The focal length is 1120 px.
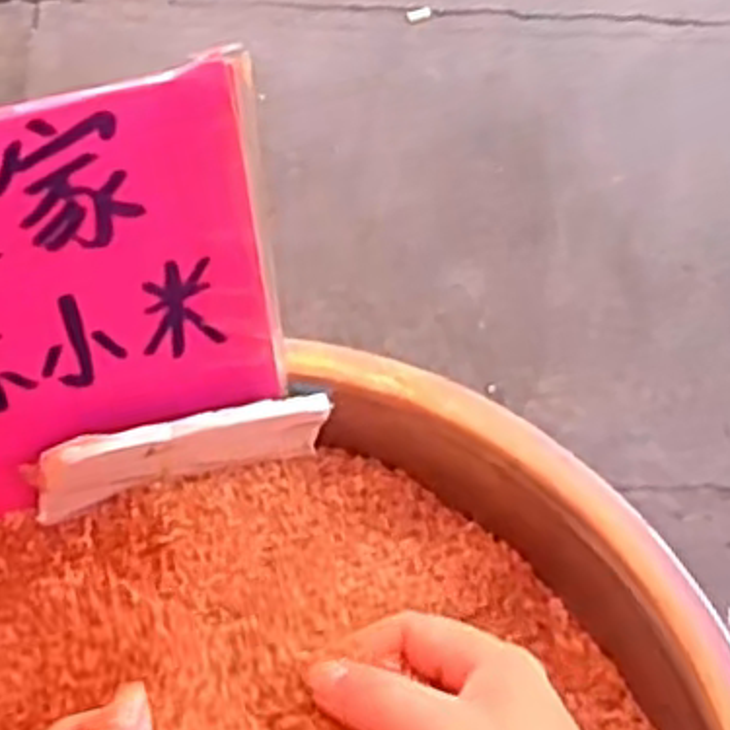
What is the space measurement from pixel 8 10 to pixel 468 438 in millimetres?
847

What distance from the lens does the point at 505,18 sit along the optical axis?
45.98 inches

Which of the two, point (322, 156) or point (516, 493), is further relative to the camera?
point (322, 156)

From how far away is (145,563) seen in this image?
458 mm

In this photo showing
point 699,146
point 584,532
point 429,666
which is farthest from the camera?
point 699,146

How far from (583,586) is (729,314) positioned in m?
0.617

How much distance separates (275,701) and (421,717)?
5.7 centimetres

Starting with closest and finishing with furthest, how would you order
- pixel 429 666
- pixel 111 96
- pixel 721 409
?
pixel 111 96 < pixel 429 666 < pixel 721 409

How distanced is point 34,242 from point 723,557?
724 mm

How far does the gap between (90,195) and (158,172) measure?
24mm

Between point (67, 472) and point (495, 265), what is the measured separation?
25.17 inches

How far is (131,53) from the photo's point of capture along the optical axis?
1.102m

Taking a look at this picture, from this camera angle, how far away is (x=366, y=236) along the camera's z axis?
1.038 m

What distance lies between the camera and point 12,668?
0.445 meters

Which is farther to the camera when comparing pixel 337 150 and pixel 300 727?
pixel 337 150

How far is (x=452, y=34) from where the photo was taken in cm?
115.9

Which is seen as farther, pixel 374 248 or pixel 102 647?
pixel 374 248

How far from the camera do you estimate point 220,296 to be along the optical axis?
0.429 meters

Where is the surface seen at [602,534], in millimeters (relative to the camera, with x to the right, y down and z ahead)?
(98, 70, 479)

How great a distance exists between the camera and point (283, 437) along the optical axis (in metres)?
0.482

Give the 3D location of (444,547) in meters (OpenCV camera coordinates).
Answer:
(0.035, 0.081, 0.507)

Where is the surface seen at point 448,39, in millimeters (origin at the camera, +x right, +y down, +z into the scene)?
(87, -337, 1154)

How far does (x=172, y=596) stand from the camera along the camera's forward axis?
0.442 meters
